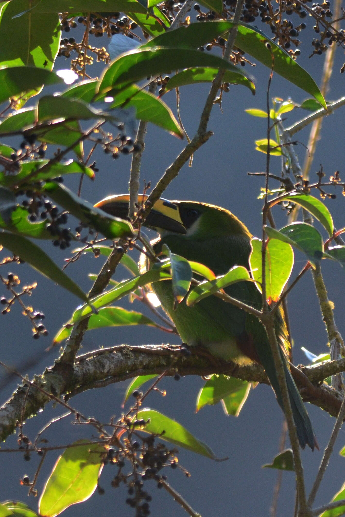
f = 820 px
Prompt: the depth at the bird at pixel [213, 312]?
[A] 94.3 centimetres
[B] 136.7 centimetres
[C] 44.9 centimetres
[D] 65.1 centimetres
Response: [D]

